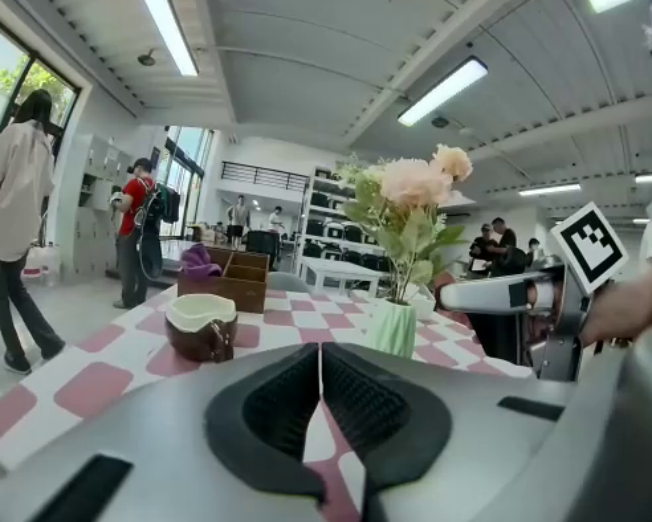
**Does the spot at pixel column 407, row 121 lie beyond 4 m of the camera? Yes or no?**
no

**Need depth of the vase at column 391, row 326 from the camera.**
0.191 m

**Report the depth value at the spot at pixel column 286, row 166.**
5.081 m

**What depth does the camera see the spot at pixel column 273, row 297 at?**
0.547 m

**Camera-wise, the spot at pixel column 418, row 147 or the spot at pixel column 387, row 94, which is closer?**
the spot at pixel column 387, row 94

